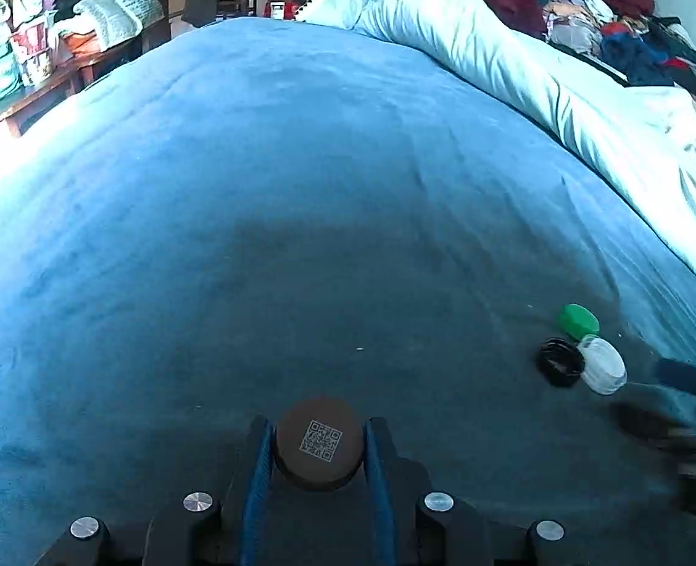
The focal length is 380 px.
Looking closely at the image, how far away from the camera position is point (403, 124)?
41.6 centimetres

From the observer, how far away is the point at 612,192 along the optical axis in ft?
1.624

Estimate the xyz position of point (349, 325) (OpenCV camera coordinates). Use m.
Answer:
(0.001, 0.022, 0.198)

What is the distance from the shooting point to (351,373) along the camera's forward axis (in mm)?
178

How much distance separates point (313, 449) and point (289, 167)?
0.244m

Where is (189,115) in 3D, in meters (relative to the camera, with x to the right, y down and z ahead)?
(-0.160, -0.182, 0.349)

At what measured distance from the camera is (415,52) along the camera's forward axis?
0.815m

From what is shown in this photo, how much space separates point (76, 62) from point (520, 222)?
4.475ft

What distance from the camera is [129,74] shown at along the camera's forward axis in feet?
1.452

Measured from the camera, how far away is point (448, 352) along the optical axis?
19.7 cm

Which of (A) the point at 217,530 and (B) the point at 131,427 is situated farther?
(B) the point at 131,427

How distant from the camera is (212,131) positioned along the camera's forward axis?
32.7cm

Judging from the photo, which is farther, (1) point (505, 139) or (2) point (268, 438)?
(1) point (505, 139)

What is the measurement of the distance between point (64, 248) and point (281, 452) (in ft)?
0.691

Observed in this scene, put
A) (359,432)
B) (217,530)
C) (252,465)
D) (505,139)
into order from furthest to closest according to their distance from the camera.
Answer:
(505,139) > (359,432) > (252,465) > (217,530)

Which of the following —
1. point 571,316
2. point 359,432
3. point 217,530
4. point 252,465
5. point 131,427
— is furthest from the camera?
point 571,316

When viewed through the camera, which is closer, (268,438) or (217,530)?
(217,530)

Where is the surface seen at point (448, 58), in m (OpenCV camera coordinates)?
(0.236, -0.518, 0.739)

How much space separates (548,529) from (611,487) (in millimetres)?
152

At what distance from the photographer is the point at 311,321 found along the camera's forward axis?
19.6 centimetres

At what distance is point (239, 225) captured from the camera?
239mm

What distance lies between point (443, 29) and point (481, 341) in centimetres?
80.9

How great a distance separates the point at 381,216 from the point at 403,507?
0.221m
